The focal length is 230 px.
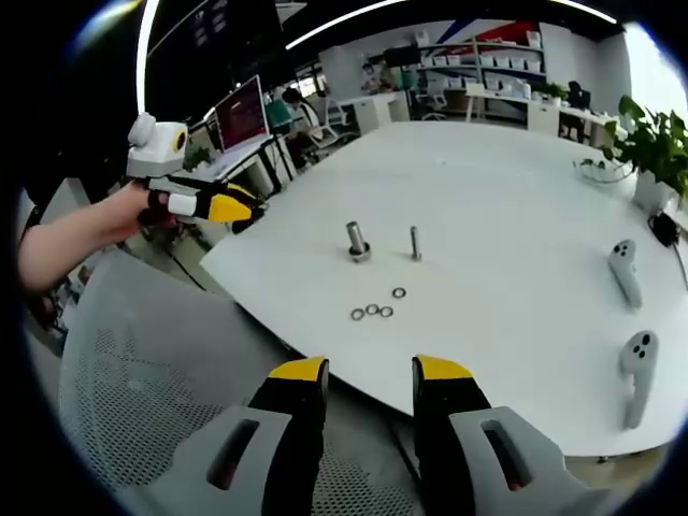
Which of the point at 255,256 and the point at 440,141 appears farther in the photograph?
the point at 440,141

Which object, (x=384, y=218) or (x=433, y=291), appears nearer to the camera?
(x=433, y=291)

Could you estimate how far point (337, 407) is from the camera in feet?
0.707

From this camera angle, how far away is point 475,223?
0.374m

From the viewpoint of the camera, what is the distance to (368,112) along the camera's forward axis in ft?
10.198

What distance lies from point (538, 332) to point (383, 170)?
56.8 centimetres

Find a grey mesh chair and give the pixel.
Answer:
(140, 366)

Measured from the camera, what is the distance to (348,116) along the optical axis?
11.325 feet

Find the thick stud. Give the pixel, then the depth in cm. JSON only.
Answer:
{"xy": [356, 240], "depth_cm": 35.3}

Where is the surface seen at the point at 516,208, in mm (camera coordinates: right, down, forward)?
(315, -103, 376)

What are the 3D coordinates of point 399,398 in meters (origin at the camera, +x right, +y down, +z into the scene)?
(0.042, 0.150, 0.211)

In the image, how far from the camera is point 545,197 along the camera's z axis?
37.8 cm

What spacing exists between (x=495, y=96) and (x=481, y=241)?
2818 mm

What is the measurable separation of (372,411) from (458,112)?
547.3 cm

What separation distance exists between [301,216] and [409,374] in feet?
1.453

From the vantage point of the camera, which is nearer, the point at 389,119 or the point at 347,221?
the point at 347,221

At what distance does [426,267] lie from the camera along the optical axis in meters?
0.334

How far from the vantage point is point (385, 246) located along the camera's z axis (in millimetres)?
389

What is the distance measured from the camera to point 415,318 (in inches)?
10.94
